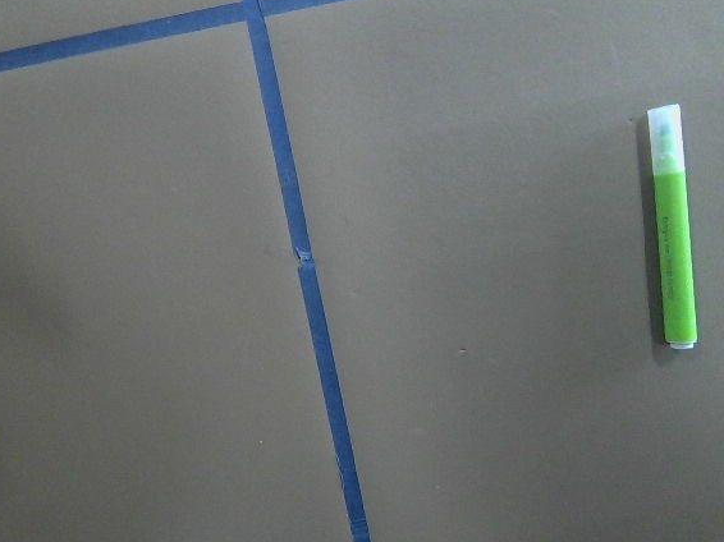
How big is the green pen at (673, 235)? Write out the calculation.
True size ≈ 13.3 cm
Edge pixels: (663, 107), (682, 347)
Apparent size = √((682 − 663)² + (347 − 107)²) = 241 px
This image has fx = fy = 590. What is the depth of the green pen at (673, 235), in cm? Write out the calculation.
Depth = focal length × true size / apparent size = 590 × 13.3 / 241 = 32.6 cm
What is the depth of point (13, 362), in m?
0.34
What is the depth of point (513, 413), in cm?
34.2
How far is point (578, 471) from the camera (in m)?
0.35
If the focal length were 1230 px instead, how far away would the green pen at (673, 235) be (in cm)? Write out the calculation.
Depth = focal length × true size / apparent size = 1230 × 13.3 / 241 = 67.9 cm
